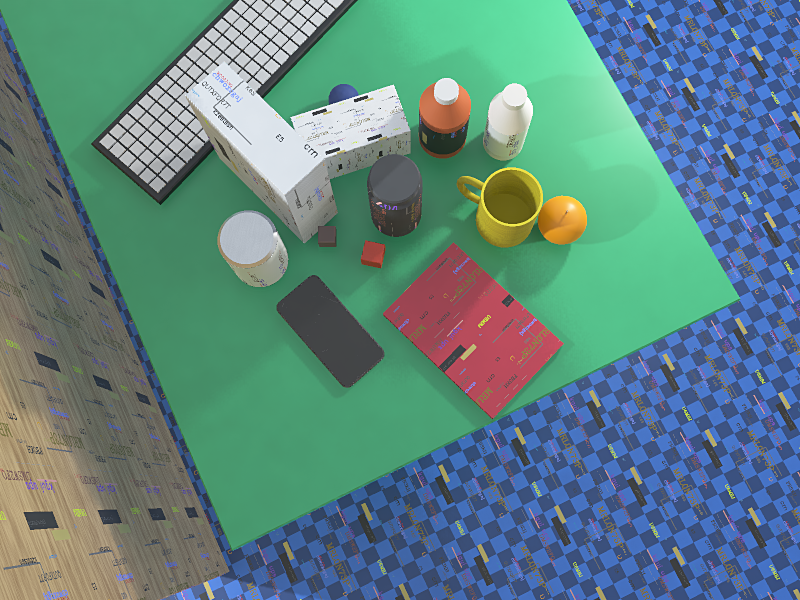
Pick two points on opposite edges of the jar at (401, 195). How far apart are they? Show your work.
Real size ≈ 6.5 cm
Edges: (368, 195), (421, 195)
Apparent size = 421 - 368 = 53 px
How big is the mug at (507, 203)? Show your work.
Real size ≈ 9.3 cm
Edges: (493, 174), (524, 239)
Apparent size = sqrt((524 - 493)^2 + (239 - 174)^2) = 72 px
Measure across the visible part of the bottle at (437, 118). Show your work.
Real size ≈ 6.2 cm
Edges: (419, 118), (468, 118)
Apparent size = 468 - 419 = 49 px
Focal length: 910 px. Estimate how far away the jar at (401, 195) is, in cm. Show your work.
Distance = focal length * real size / apparent size = 910 * 6.5 / 53 = 111.6 cm
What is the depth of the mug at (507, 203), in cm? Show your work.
Distance = focal length * real size / apparent size = 910 * 9.3 / 72 = 117.5 cm
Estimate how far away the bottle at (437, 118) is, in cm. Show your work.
Distance = focal length * real size / apparent size = 910 * 6.2 / 49 = 115.1 cm
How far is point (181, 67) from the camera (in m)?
1.271
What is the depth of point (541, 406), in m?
1.826
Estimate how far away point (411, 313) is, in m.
1.199
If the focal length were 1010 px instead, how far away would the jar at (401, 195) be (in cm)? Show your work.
Distance = focal length * real size / apparent size = 1010 * 6.5 / 53 = 123.9 cm
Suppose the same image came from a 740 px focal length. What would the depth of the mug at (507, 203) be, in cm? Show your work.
Distance = focal length * real size / apparent size = 740 * 9.3 / 72 = 95.6 cm
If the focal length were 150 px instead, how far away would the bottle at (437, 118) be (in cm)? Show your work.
Distance = focal length * real size / apparent size = 150 * 6.2 / 49 = 19.0 cm
